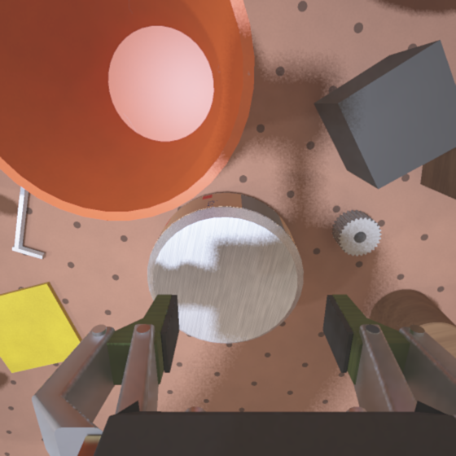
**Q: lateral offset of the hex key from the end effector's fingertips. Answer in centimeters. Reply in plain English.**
For the hex key: 13.6 centimetres left.

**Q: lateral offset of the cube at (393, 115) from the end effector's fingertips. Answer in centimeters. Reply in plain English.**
For the cube at (393, 115): 5.8 centimetres right.

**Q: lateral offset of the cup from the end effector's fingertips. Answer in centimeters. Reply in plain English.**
For the cup: 6.6 centimetres left.

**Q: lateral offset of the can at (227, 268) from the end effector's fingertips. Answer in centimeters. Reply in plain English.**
For the can at (227, 268): 1.0 centimetres left.

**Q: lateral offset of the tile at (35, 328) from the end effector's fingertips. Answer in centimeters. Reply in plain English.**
For the tile at (35, 328): 14.5 centimetres left.

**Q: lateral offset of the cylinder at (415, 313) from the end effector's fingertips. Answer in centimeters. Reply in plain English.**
For the cylinder at (415, 313): 10.0 centimetres right.

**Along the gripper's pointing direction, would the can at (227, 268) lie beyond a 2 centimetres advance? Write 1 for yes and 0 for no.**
1

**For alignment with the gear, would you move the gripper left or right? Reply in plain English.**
Right, judging by the image.

